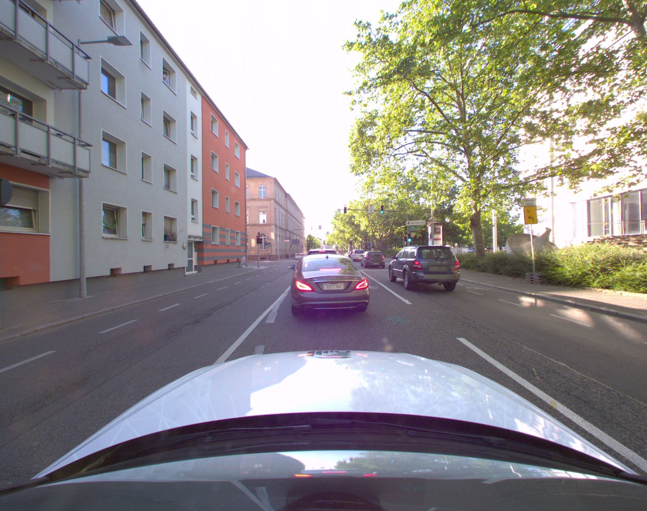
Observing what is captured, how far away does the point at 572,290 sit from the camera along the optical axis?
9.01m

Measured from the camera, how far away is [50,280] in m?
8.29

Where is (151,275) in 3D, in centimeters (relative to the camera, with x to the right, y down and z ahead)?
(-843, 95, 1321)

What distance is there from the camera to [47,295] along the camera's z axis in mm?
8418

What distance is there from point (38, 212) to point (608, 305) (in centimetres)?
1629

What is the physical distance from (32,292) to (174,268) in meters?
7.23

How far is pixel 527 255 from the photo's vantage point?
11830mm

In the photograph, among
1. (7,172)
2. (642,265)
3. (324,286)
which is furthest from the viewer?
(642,265)

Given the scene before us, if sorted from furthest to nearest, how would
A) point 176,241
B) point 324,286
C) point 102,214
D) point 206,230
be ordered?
1. point 206,230
2. point 176,241
3. point 102,214
4. point 324,286

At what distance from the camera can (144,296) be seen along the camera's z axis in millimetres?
9605

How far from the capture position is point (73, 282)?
925 centimetres

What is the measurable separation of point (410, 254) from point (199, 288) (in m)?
9.33

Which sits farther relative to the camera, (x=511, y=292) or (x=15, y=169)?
(x=511, y=292)

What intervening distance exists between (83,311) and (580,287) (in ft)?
50.9

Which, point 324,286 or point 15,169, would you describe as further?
point 15,169

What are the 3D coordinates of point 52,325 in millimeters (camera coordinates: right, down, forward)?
(-6108, 1539, 6117)

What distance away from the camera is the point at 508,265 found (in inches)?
526

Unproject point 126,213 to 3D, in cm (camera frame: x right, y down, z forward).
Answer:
(-838, -179, 1142)

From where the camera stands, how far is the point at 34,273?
786 cm

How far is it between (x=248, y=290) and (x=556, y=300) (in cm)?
1048

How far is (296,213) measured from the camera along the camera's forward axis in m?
72.7

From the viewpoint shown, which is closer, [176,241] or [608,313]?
[608,313]

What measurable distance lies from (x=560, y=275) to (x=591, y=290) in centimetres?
112
